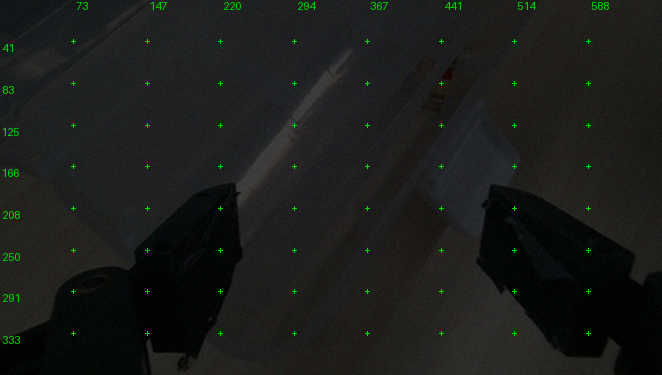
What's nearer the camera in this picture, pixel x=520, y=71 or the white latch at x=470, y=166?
the white latch at x=470, y=166
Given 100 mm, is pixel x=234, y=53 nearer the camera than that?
no
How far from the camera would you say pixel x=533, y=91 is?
324 mm
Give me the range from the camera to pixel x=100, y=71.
301 mm
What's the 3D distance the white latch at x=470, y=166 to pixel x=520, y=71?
191 mm
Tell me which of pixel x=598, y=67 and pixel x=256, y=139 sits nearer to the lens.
pixel x=256, y=139
